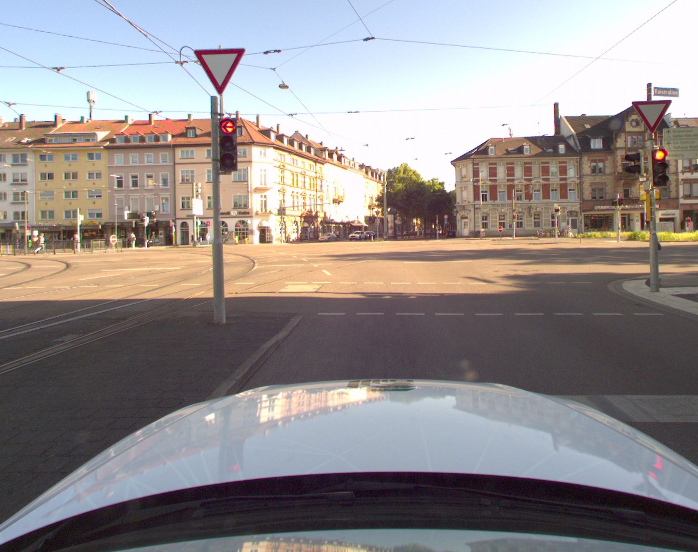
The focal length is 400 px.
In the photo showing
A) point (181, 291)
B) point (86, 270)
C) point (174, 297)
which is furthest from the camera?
point (86, 270)

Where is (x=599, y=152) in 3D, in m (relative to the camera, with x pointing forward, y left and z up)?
(53.18, -35.34, 17.07)

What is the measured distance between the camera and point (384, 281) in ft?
36.3

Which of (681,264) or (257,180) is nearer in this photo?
(681,264)

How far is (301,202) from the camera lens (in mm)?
67996

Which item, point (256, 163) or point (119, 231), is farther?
point (119, 231)

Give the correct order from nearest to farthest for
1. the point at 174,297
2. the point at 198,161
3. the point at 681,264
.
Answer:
the point at 174,297
the point at 681,264
the point at 198,161

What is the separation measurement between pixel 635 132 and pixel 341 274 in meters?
59.6

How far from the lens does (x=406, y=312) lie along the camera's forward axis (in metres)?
7.21

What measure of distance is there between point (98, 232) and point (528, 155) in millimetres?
66422

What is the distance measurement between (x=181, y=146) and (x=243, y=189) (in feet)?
35.6

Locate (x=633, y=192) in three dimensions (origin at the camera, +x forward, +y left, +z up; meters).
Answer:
(53.08, -39.87, 11.40)

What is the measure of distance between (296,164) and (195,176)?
52.7 feet

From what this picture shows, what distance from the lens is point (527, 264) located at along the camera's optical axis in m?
14.8

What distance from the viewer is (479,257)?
18100 millimetres

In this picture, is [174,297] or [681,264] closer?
[174,297]

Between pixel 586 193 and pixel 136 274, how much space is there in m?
58.1

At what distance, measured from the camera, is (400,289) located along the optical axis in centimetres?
971

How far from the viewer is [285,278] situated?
39.5 feet

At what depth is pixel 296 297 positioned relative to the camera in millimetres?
8757

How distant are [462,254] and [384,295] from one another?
12.6 meters

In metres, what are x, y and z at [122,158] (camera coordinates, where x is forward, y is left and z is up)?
(59.01, 32.46, 16.89)

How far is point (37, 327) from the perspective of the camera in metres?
6.65
